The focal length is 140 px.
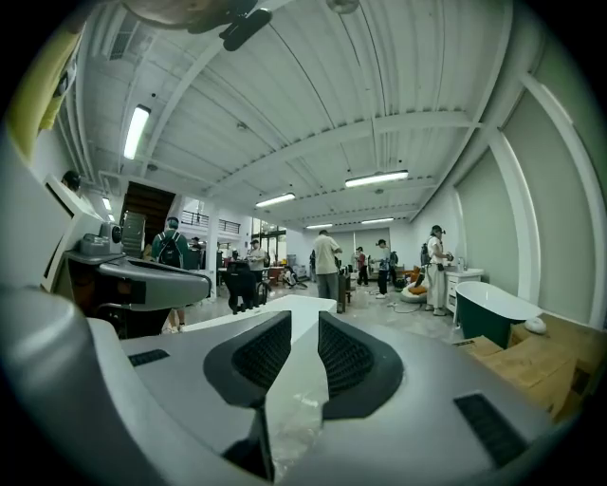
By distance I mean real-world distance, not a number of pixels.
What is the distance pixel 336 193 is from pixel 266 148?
7.081 ft

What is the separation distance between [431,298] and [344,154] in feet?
10.406

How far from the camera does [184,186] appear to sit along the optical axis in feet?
9.021

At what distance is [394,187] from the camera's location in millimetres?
2974

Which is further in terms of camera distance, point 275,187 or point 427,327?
point 275,187

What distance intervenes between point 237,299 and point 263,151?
95.35 inches

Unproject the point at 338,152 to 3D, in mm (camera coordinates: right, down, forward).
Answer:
(581, -1562, 2239)

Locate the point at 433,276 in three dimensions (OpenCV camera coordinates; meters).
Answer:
(2.420, 0.659, 2.112)

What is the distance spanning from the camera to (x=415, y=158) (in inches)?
83.16

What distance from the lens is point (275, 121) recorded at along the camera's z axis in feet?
5.335

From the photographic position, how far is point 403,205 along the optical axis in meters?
4.315

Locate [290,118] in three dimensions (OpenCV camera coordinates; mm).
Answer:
(-191, -1663, 1575)

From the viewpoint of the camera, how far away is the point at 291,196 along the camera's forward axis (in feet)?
10.726

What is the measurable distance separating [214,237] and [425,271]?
4.991 m

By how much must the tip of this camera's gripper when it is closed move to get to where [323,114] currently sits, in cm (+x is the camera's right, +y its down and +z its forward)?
(25.7, -172.6, 140.4)

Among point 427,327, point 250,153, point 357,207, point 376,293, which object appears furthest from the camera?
point 357,207

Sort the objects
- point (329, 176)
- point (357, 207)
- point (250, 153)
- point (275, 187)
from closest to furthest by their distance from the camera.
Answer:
point (250, 153)
point (329, 176)
point (275, 187)
point (357, 207)

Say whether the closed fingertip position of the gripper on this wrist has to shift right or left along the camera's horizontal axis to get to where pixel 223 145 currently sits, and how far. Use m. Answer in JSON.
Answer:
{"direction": "left", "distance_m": 1.361}

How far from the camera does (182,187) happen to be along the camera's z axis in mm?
2707

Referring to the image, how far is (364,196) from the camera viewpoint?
12.921 ft

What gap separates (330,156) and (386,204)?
10.120ft

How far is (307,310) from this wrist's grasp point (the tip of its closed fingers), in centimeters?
143.3

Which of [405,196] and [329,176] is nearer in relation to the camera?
[329,176]

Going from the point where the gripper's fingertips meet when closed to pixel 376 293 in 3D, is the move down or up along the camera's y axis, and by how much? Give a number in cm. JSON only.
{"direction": "down", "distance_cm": 152.3}

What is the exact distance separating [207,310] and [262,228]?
3.958 metres

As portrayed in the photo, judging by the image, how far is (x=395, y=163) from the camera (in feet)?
7.768

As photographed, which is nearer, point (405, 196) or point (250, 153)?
point (250, 153)
